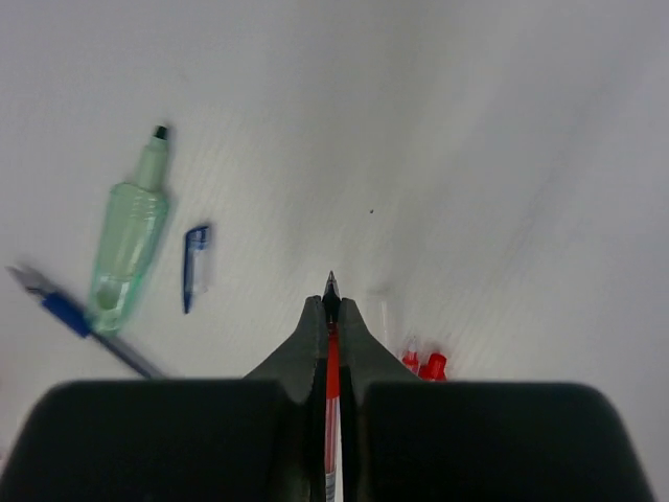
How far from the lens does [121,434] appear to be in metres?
0.031

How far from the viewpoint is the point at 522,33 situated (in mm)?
182

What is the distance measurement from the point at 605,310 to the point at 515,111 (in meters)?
0.115

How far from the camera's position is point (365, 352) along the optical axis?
93 mm

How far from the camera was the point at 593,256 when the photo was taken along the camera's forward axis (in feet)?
0.680

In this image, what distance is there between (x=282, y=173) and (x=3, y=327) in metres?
0.189

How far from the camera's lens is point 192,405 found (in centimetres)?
3.3

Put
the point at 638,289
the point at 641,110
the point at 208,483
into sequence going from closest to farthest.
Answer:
1. the point at 208,483
2. the point at 641,110
3. the point at 638,289

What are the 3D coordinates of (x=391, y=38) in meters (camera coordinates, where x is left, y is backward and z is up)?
(-0.024, -0.185, 0.099)

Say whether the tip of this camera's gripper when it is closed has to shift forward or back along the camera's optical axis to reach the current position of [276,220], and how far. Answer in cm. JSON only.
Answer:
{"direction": "forward", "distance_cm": 6.1}

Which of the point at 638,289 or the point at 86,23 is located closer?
the point at 86,23

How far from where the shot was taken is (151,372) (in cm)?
23.7

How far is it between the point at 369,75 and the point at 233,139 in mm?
72

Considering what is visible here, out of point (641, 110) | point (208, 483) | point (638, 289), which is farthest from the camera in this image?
point (638, 289)

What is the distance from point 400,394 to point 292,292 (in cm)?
19.0

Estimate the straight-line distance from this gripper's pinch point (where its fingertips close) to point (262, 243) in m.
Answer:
0.079

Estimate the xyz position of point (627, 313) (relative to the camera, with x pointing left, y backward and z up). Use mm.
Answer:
(-153, -214, -31)

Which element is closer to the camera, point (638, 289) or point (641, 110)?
point (641, 110)

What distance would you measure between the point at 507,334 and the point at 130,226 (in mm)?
205

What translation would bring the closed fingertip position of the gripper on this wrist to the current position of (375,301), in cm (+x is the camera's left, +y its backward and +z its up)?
(-2.2, -7.1, -0.5)

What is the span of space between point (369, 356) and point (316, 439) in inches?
1.49

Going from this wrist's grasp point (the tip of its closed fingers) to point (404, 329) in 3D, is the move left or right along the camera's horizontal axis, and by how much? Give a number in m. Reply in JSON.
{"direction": "right", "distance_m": 0.037}

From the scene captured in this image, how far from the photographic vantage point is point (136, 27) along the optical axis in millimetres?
189

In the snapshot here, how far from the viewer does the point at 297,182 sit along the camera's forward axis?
205 mm

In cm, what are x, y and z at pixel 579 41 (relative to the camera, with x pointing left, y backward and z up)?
(-10.8, -18.1, 9.6)

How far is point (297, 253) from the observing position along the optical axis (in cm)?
21.5
